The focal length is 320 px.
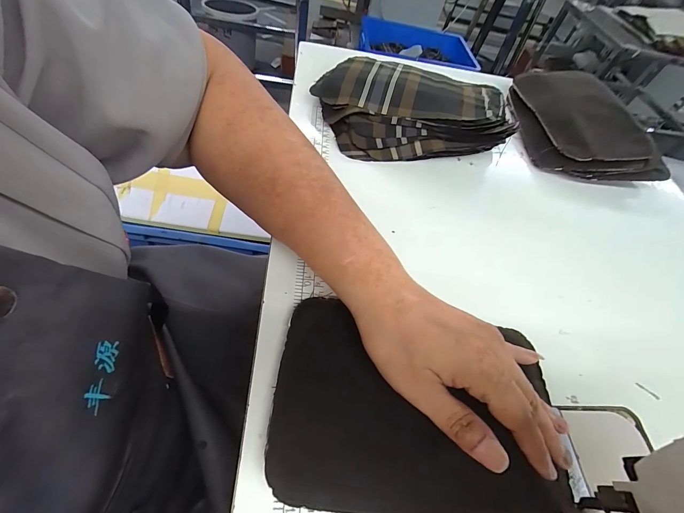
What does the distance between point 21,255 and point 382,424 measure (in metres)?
0.213

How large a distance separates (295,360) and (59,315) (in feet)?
0.430

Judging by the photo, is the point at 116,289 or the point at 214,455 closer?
the point at 116,289

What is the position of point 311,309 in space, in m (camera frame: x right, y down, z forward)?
(-0.023, 0.040, 0.242)

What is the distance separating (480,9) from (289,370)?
2.779m

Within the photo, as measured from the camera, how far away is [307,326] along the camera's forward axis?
0.768ft

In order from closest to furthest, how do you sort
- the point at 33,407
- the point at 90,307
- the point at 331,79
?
the point at 33,407
the point at 90,307
the point at 331,79

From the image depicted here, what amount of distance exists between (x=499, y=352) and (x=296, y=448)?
13.5cm

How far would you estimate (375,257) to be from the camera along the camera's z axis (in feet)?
0.705

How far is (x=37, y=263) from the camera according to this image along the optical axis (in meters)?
0.151

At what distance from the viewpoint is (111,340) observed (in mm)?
189

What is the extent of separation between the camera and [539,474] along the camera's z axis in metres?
0.201

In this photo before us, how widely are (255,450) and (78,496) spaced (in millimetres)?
89

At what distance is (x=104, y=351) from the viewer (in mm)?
183

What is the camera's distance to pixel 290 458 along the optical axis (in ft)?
0.607

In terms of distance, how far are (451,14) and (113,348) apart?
115.21 inches

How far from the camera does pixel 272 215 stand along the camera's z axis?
0.776 ft

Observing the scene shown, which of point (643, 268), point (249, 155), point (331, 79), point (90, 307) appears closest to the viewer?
point (90, 307)

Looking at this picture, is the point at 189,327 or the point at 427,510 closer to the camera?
the point at 427,510

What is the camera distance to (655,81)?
1987mm

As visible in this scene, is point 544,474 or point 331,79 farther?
point 331,79

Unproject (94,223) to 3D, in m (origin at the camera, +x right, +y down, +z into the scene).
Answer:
(-0.145, -0.020, 0.188)

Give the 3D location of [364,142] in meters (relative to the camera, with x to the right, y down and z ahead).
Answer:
(0.025, -0.130, 0.364)
